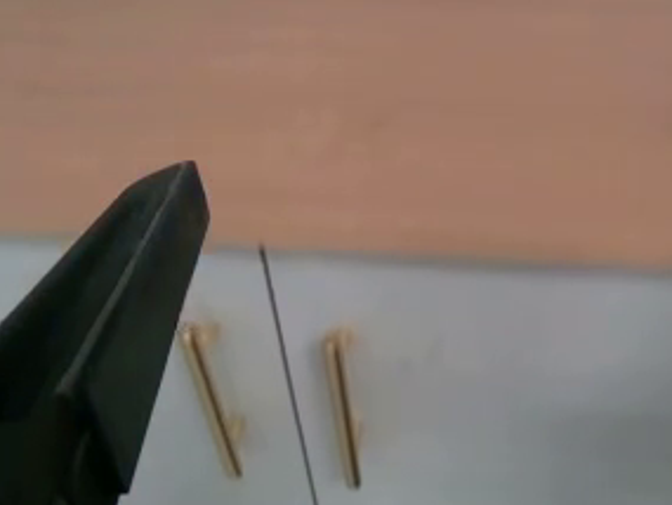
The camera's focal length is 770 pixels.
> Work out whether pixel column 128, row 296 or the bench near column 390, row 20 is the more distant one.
The bench near column 390, row 20.
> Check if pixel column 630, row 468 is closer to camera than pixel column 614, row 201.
No.
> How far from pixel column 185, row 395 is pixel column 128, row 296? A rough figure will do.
17 in.
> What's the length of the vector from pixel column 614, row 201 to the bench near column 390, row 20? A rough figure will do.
9 in.
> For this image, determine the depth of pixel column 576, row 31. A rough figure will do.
20 in.
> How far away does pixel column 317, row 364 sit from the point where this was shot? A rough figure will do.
18 in.
